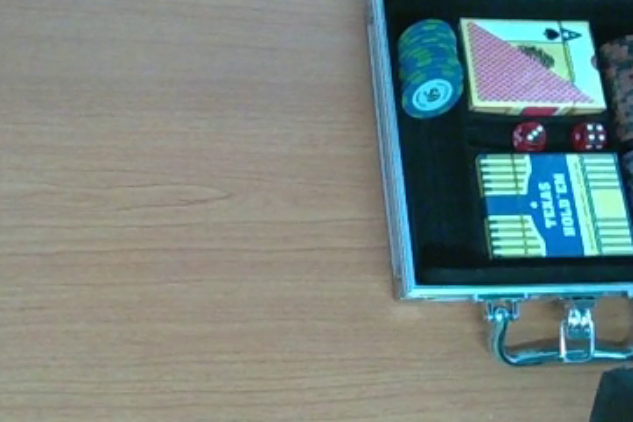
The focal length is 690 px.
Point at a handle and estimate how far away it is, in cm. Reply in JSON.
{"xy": [577, 347], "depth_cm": 40.0}
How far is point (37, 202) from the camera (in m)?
0.409
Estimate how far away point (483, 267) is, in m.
0.402
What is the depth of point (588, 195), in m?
0.418
